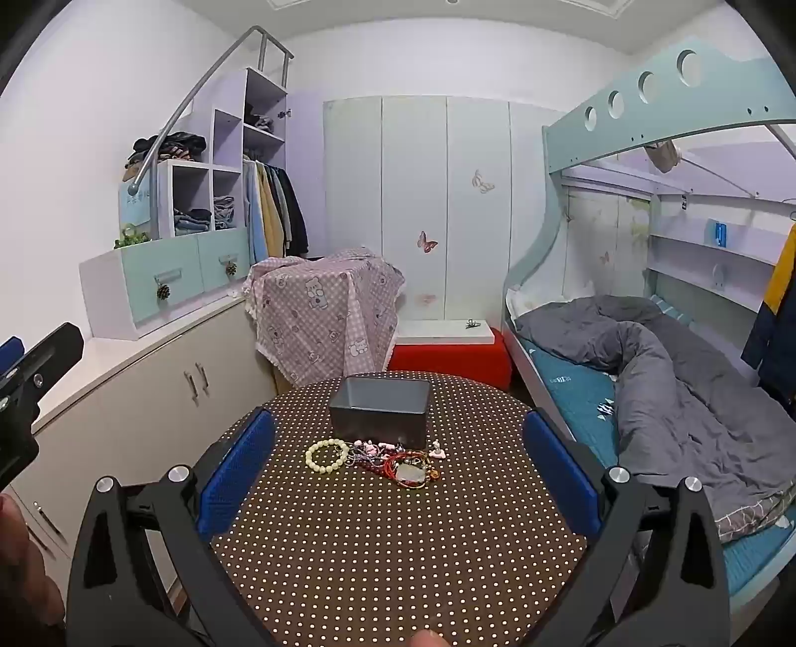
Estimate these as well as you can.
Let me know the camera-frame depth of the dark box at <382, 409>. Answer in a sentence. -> From the lens, the dark box at <382, 409> is about 415 millimeters away.
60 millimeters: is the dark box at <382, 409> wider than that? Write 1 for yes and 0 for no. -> 1
